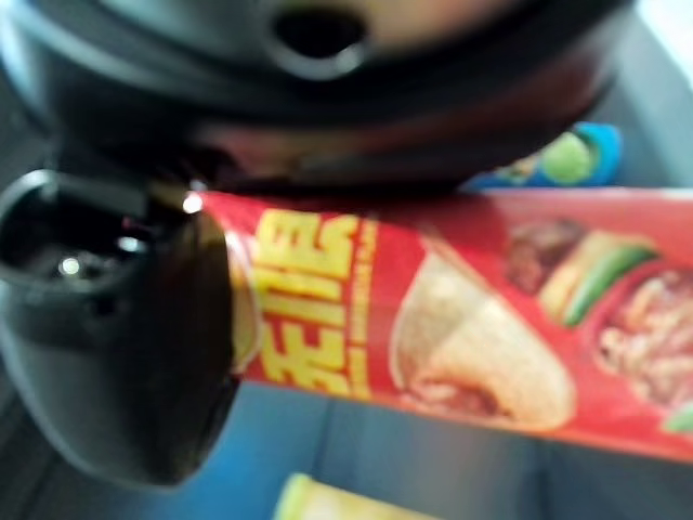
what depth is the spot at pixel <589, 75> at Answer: 0.055 meters
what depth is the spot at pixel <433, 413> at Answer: 0.086 meters
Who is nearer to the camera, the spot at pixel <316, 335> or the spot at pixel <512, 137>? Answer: The spot at pixel <512, 137>
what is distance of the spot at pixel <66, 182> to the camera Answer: 0.059 meters
